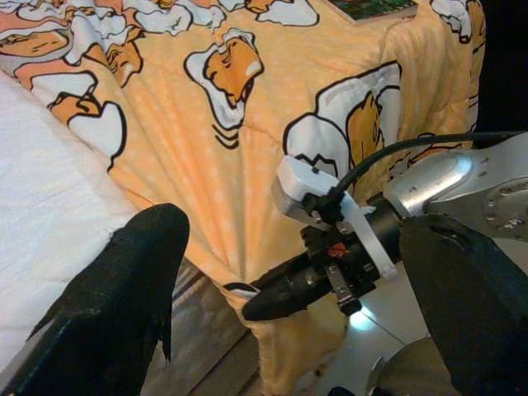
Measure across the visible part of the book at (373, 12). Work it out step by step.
Real span ≈ 15.1 cm
Edges: (338, 12), (417, 12)
Span in pixels = 417 − 338 = 79 px
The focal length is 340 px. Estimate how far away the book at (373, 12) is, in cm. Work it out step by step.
Distance from the camera = focal length × real span ÷ span in pixels = 340 × 15.1 ÷ 79 = 65.0 cm
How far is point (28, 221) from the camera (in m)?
0.338
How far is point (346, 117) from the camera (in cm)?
46.7
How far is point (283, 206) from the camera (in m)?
0.209
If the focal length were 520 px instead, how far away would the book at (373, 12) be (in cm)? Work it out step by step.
Distance from the camera = focal length × real span ÷ span in pixels = 520 × 15.1 ÷ 79 = 99.4 cm
